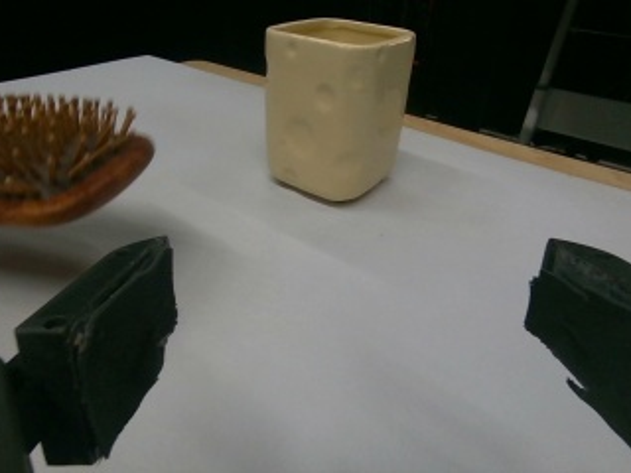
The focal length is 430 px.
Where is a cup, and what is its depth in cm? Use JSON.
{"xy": [336, 105], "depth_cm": 26.6}
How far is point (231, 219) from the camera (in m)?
0.292
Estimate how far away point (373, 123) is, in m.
0.282
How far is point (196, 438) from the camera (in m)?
0.165
